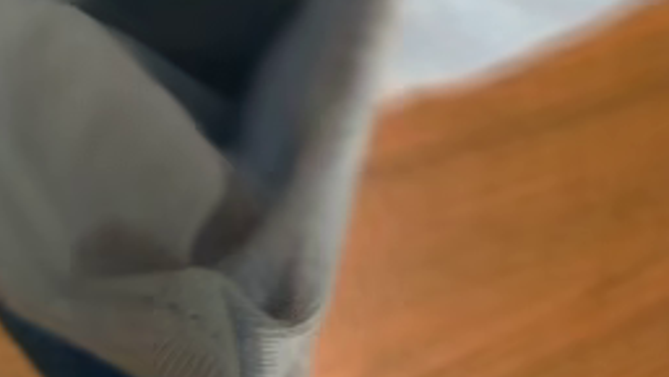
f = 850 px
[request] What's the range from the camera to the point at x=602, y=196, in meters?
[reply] 0.352m
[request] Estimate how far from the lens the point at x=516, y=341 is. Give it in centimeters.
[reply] 37.3cm
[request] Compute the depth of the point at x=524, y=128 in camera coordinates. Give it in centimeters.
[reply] 32.3cm
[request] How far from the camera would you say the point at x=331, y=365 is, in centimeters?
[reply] 34.1cm
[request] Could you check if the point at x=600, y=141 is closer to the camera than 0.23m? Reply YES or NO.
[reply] NO
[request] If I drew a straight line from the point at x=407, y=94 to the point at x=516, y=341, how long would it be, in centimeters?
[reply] 13.3cm
